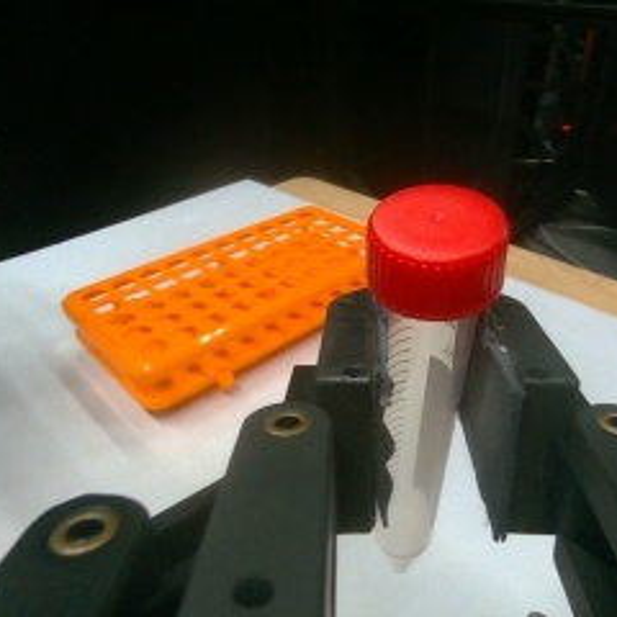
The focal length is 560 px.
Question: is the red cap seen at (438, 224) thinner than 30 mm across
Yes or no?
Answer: Yes

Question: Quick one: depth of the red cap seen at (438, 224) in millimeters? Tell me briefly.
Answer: Estimated at 81 mm.

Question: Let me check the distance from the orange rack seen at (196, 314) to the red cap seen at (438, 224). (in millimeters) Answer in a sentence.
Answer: That's roughly 328 mm.

